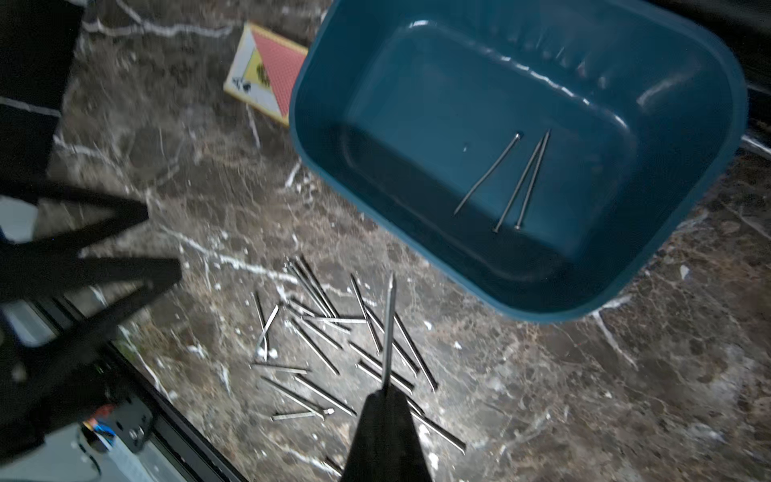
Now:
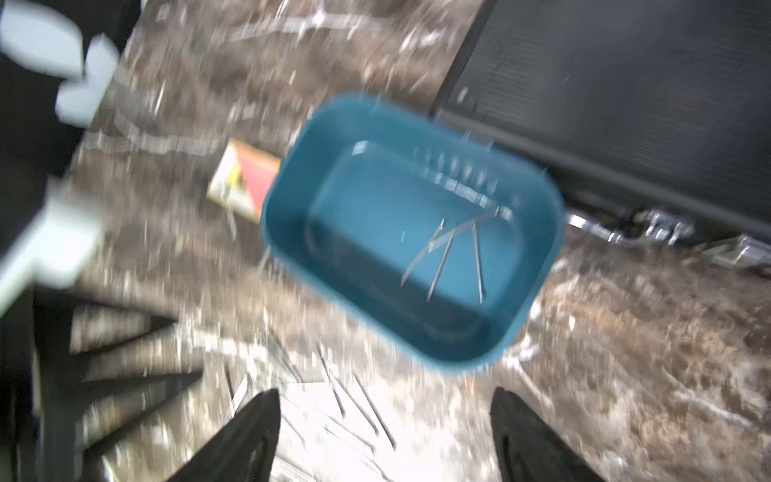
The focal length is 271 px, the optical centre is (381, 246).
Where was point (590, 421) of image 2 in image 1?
[683, 388]
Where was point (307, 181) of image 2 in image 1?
[347, 71]
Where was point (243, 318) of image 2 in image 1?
[271, 241]
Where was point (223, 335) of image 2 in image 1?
[251, 261]
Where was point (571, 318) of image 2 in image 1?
[683, 267]
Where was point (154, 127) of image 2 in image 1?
[158, 8]
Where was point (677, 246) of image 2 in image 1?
out of view
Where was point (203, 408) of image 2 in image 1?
[236, 332]
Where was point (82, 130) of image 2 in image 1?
[80, 8]
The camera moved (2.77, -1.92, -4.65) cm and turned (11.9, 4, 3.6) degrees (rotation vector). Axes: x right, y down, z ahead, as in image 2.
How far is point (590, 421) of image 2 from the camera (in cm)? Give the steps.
Same point in image 1: (683, 388)
Lens distortion: small, but non-square pixels can throw off triangulation
Estimated depth ~ 22.5 cm
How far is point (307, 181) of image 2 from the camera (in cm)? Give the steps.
Same point in image 1: (347, 71)
Lens distortion: small, but non-square pixels can throw off triangulation
Estimated depth ~ 29.3 cm
